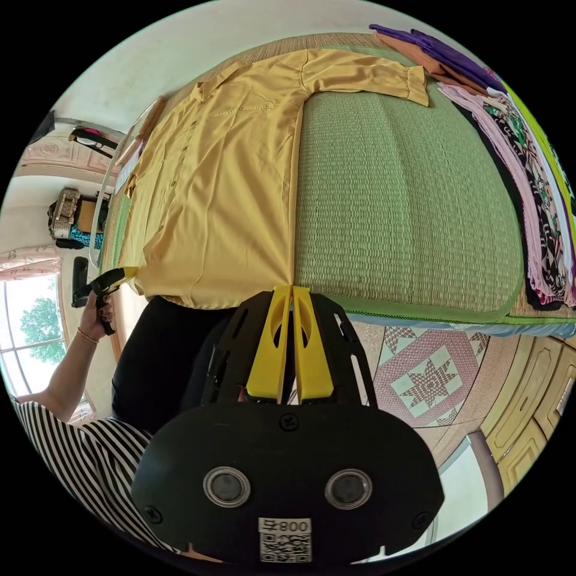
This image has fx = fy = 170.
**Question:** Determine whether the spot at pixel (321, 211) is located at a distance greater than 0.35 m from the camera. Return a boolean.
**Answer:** false

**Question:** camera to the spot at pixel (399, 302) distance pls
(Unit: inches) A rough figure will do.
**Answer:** 7 in

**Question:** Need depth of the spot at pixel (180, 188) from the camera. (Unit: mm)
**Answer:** 306 mm

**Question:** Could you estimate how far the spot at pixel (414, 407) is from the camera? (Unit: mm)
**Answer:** 678 mm

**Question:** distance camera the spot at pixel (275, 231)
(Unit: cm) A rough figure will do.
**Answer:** 23 cm

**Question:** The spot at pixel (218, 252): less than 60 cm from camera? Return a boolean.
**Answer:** true

